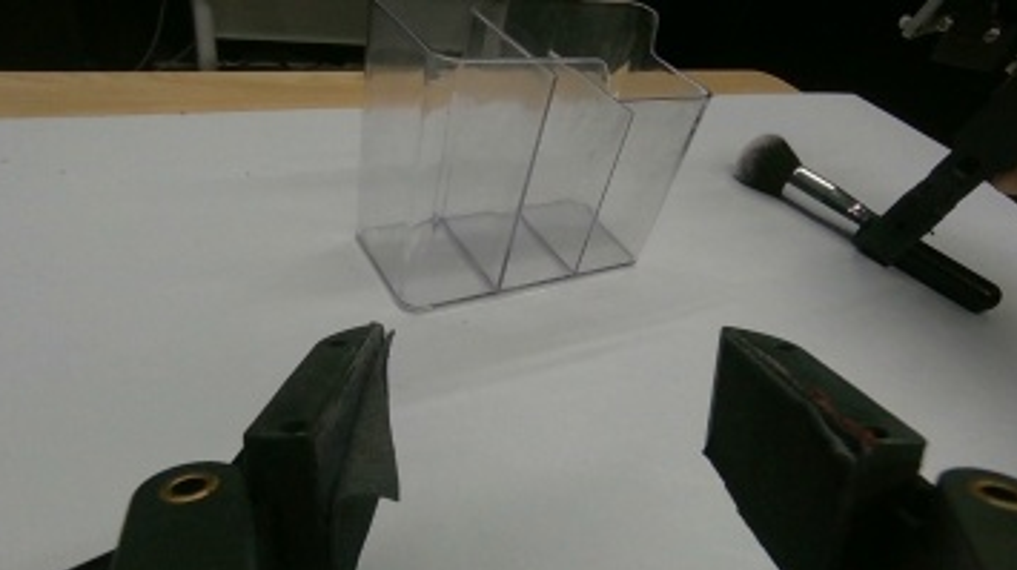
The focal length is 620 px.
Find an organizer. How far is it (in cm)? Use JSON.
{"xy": [534, 116], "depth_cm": 20.8}
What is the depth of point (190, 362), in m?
0.207
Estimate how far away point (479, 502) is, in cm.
19.1
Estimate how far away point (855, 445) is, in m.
0.069
